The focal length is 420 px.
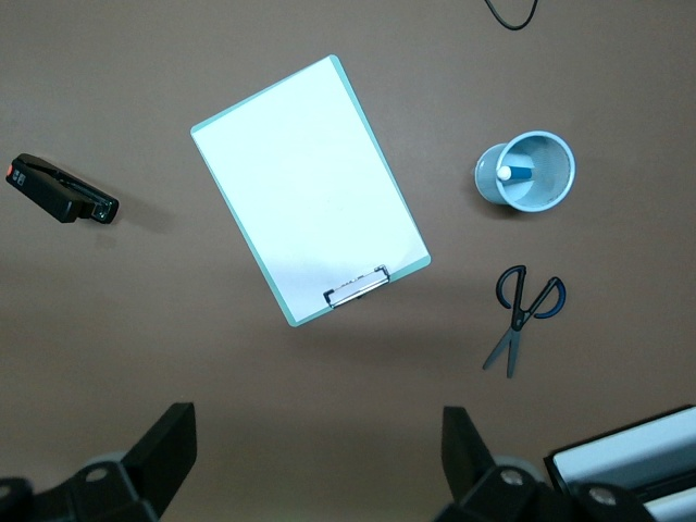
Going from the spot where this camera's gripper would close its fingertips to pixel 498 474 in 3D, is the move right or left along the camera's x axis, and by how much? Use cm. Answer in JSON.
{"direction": "right", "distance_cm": 4.9}

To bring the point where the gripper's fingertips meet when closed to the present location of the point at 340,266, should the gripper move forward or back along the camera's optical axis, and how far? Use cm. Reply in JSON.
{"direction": "forward", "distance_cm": 42.5}

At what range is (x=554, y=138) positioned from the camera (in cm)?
46.4

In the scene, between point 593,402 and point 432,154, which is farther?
point 593,402

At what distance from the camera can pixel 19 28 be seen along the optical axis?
21.85 inches

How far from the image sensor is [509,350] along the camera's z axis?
0.60m

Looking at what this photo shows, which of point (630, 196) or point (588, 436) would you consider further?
point (588, 436)

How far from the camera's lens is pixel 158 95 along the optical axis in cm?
56.3

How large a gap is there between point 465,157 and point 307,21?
0.27 m

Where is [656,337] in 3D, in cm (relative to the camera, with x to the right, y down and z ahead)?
(43.5, 10.6, 59.3)

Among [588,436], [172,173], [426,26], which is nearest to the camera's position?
[426,26]

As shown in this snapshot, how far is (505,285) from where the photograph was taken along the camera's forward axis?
58.6 cm

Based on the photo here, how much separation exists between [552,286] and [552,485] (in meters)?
0.31

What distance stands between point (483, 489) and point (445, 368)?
0.53m

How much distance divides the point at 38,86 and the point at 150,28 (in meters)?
0.17

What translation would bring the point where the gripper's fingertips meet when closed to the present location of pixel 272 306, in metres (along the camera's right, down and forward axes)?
(-0.101, 0.002, 0.438)

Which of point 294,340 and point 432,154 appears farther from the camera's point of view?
point 294,340

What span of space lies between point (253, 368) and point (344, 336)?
0.464 ft

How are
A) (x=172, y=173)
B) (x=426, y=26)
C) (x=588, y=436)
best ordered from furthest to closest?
(x=588, y=436)
(x=172, y=173)
(x=426, y=26)

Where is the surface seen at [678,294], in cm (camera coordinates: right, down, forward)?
(45.8, 4.4, 58.3)

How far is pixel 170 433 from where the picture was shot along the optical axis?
128mm

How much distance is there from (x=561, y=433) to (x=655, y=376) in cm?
15.6

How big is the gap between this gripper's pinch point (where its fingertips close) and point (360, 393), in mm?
472

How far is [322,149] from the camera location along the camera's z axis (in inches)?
22.30

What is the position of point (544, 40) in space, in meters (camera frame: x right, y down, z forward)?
(0.251, -0.288, 0.541)

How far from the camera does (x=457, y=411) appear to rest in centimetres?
14.0

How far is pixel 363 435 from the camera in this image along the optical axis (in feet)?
2.05
